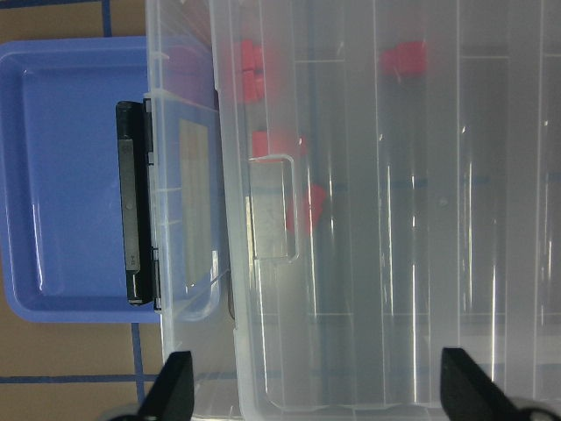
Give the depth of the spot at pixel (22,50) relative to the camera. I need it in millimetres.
464 millimetres
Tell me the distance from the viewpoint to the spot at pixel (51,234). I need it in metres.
0.507 metres
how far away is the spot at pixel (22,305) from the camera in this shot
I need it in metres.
0.496 metres
